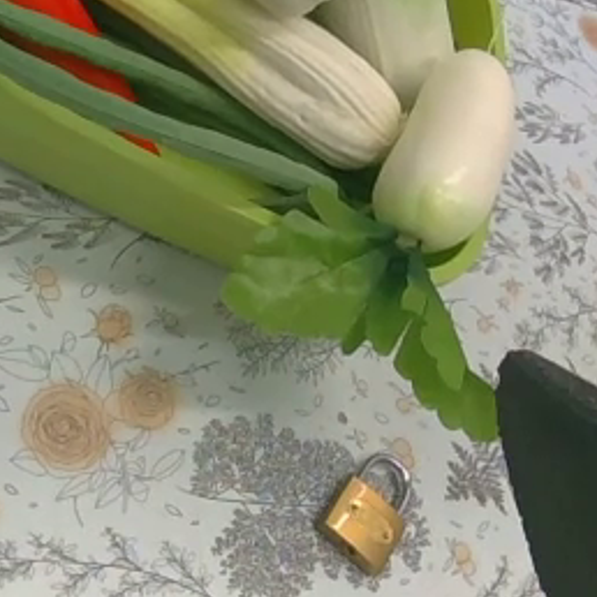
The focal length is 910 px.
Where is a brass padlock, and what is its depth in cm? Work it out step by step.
Location: (364, 526)
Edges: (343, 492), (404, 530)
Apparent size = √((404 − 343)² + (530 − 492)²) = 72 px
Actual size ≈ 3.6 cm
Distance from the camera = focal length × actual size ÷ apparent size = 910 × 3.6 ÷ 72 = 45.5 cm
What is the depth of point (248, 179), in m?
0.387
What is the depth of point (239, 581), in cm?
39.9
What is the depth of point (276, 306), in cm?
37.7
